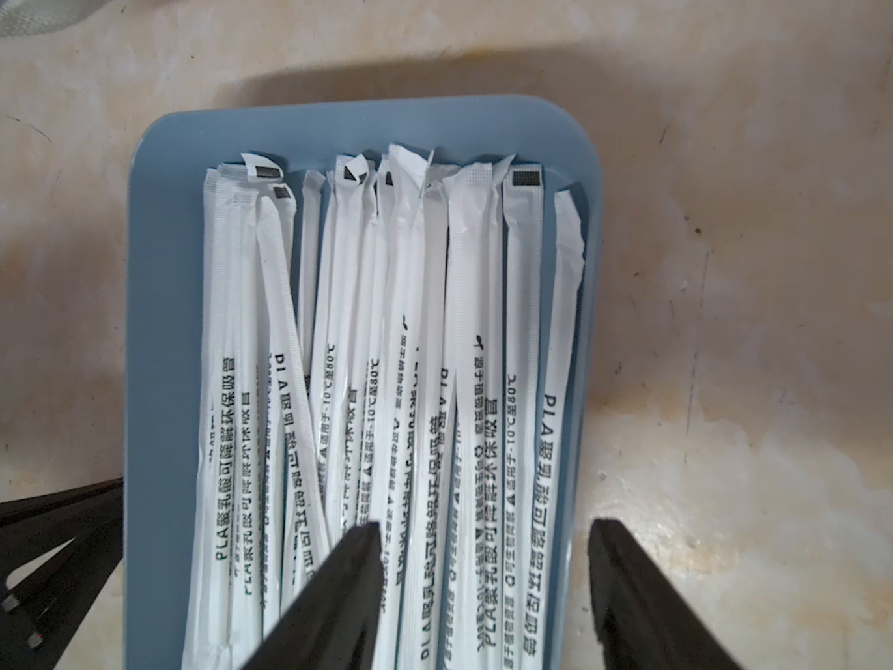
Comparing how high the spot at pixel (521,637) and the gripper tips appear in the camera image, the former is lower.
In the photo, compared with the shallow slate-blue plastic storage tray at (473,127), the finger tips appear lower.
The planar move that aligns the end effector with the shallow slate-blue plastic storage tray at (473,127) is 0.00 meters left and 0.07 meters up.
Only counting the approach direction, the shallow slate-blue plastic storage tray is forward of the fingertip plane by 0.10 meters.
